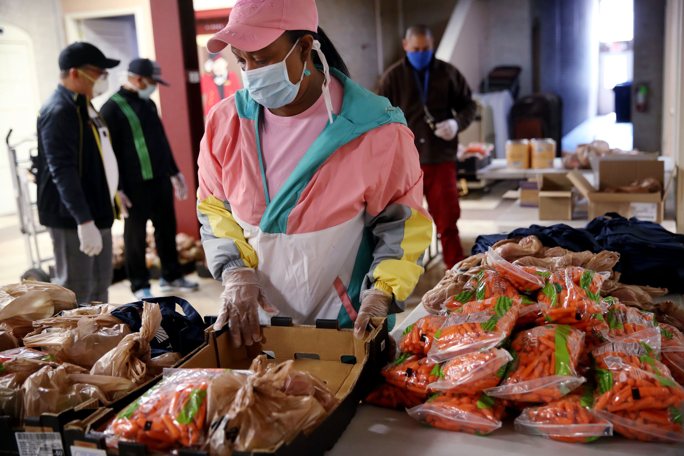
1. The cardboard box at [623, 178] — depth, in cm? Number only.
379
2. Check which of the bag of baby carrots at [167, 412] and the surface at [278, 117] is farther from the camera.
surface at [278, 117]
3. Estimate the camera's range to the clear plastic glove at [242, 305]. [cm] Number only.
193
4. What depth does the camera see the blue surgical mask at [272, 83] at, in cm? Number only.
198
